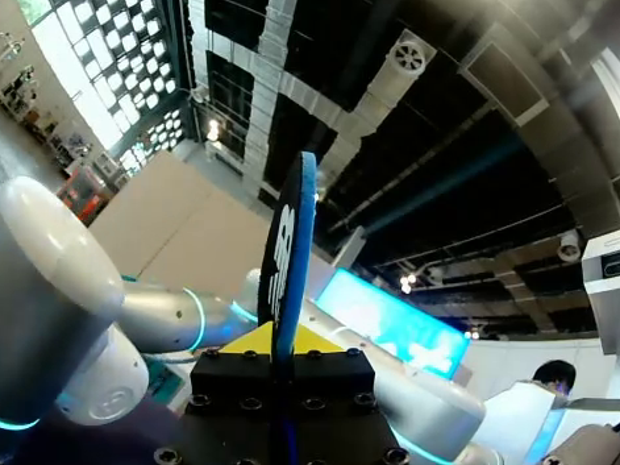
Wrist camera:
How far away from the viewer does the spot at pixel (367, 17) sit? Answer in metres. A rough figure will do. 3.8 metres
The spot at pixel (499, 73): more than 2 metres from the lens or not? yes
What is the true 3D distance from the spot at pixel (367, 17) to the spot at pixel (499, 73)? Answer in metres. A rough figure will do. 2.5 metres
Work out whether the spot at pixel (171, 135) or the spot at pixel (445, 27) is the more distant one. the spot at pixel (171, 135)
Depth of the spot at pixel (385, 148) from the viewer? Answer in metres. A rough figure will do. 6.0 metres
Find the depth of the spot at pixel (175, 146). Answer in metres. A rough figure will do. 8.6 metres
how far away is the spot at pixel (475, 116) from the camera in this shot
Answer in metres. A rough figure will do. 4.2 metres
